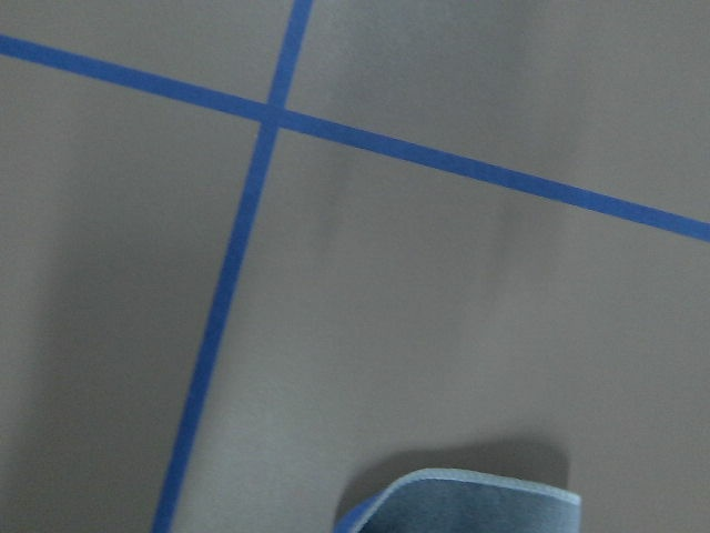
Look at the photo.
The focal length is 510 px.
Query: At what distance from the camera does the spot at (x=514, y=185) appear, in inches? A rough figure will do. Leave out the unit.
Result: 11
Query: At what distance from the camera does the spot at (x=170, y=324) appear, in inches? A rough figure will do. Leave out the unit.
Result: 11
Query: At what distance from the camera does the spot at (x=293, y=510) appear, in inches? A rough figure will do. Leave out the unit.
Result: 11
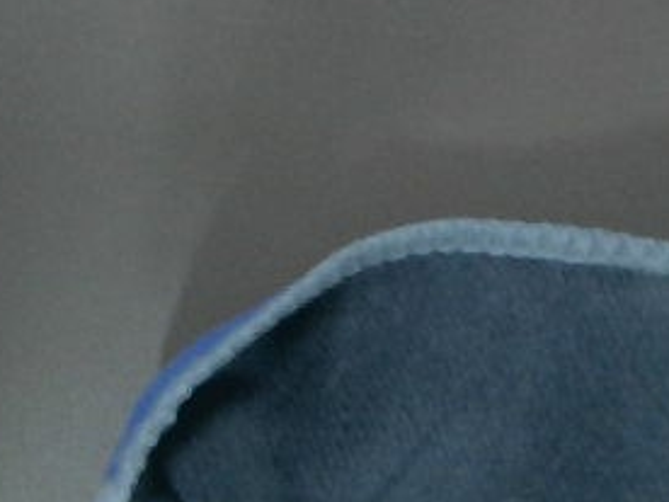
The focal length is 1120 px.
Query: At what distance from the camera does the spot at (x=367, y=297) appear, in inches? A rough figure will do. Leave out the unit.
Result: 7
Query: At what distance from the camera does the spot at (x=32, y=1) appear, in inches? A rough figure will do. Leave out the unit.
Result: 7
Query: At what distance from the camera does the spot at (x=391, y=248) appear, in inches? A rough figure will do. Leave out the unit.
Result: 7
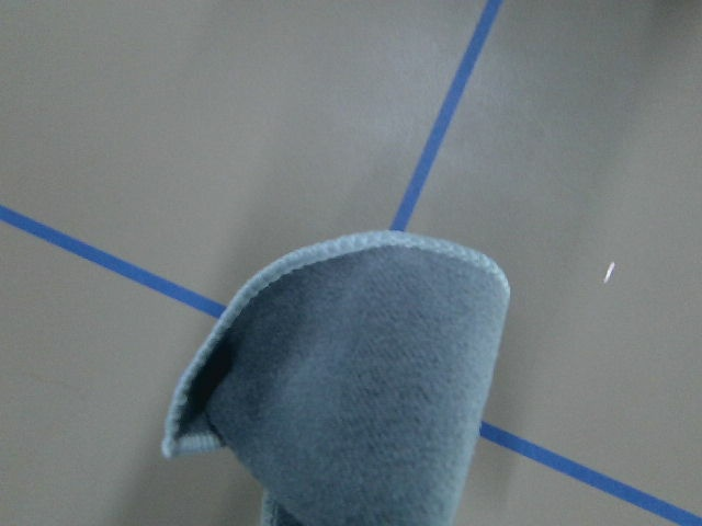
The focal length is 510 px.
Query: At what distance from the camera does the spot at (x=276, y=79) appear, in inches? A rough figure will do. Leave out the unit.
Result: 15
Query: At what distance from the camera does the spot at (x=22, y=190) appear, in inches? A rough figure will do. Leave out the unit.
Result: 15
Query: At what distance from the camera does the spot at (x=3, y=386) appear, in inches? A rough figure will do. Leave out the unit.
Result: 14
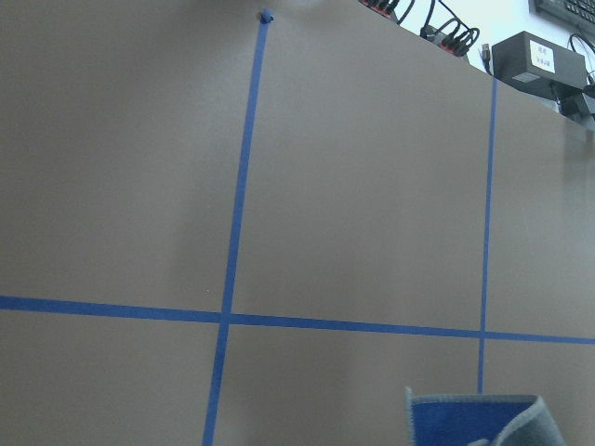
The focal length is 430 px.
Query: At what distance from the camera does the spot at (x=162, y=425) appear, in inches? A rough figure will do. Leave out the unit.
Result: 15
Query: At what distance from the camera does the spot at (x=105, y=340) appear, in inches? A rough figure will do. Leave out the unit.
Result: 14
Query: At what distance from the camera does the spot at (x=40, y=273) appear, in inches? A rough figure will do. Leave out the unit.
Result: 14
